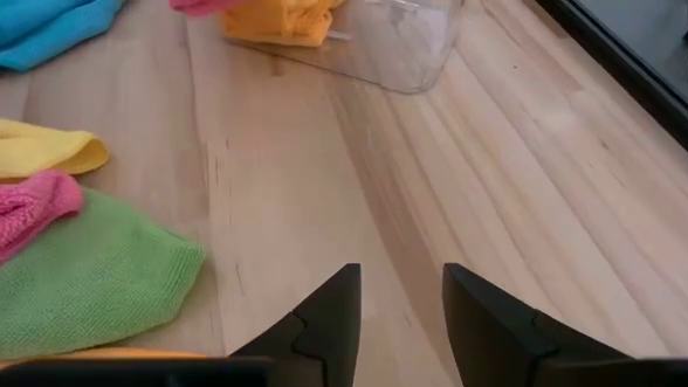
### Were the pink towel located at column 42, row 199 exchanged with an item placed at the very middle of the picture, in which direction, left or right, would the pink towel located at column 42, row 199 be carried?
Options: right | left
right

### Would a gripper nudging the green microfiber cloth located at column 97, row 281 straight to the image's vertical midline push it right or left?
Options: left | right
right

### To get the green microfiber cloth located at column 97, row 281 out of the picture by the shortest sideways route, do I slide it right or left?
Options: right | left
left

